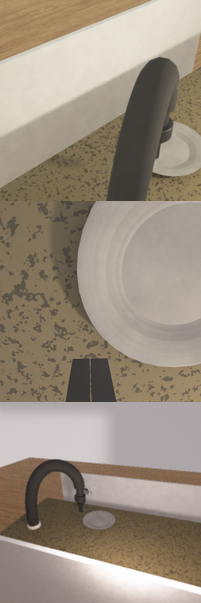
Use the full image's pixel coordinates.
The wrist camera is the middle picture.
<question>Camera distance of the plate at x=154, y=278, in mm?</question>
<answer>191</answer>
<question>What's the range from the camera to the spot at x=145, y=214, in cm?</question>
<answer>17.1</answer>
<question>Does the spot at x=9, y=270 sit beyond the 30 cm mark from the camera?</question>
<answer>No.</answer>
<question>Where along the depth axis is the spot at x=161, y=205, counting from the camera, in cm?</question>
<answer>17.1</answer>
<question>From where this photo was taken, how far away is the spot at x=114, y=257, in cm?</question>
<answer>17.7</answer>
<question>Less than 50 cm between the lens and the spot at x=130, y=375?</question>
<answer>Yes.</answer>
